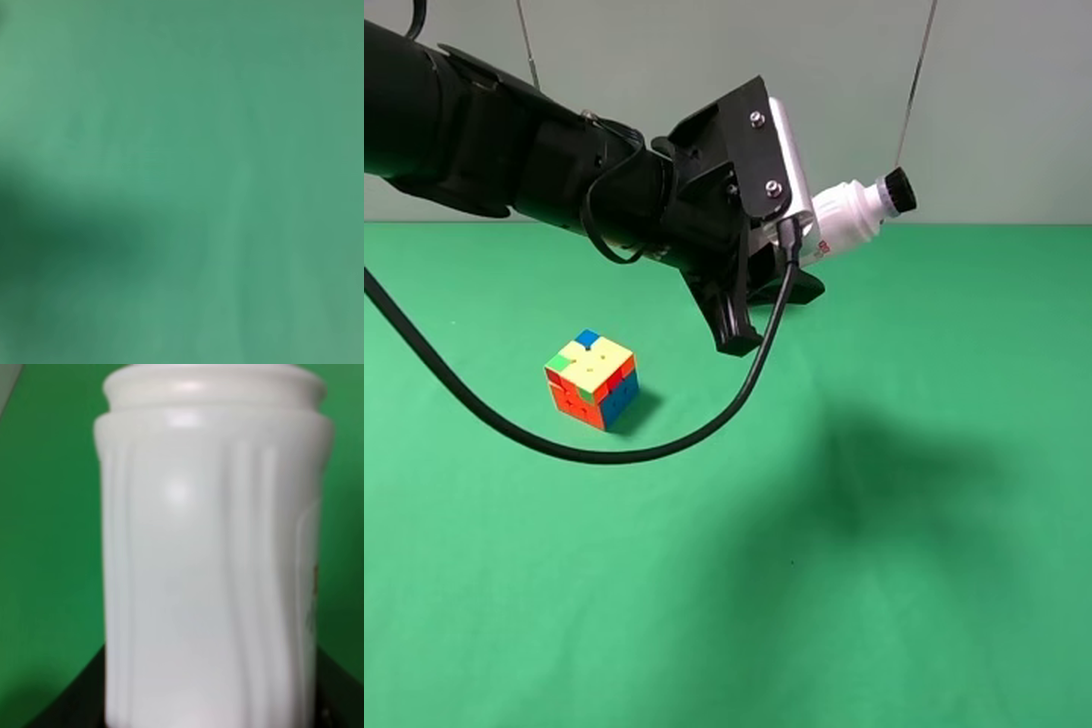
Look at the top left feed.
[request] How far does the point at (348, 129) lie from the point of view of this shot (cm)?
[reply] ~45.6 centimeters
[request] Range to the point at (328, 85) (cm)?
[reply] ~48.1 centimeters
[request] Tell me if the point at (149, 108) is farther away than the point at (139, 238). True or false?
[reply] True
